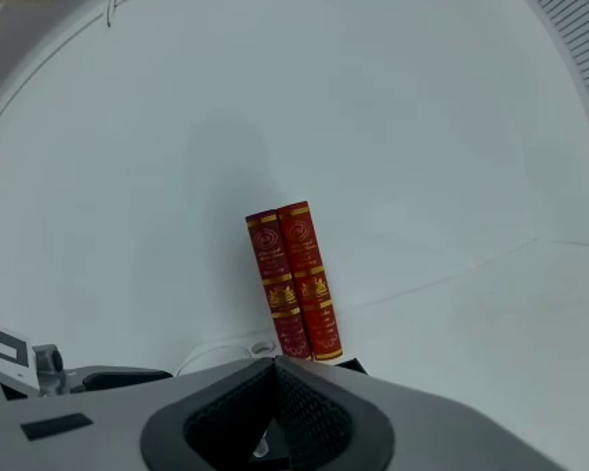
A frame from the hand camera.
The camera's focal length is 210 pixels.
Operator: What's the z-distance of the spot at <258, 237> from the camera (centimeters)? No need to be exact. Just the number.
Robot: 31
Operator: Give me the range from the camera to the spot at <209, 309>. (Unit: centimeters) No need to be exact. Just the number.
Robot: 47
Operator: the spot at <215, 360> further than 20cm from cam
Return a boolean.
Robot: true
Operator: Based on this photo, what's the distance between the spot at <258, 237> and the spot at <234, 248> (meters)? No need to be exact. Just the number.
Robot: 0.19
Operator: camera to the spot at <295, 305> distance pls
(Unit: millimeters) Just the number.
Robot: 316
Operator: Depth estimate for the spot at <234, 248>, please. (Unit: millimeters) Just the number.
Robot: 475
